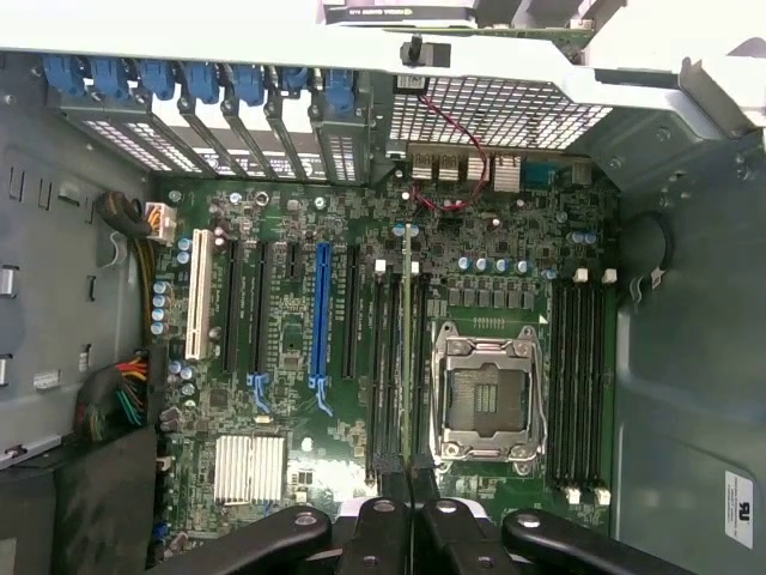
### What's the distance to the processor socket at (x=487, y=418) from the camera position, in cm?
32.3 centimetres.

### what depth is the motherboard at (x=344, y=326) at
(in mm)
324 millimetres.

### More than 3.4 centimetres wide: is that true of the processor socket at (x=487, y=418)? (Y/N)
Y.

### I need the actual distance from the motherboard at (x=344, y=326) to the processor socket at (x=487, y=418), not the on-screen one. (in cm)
11.7 centimetres.

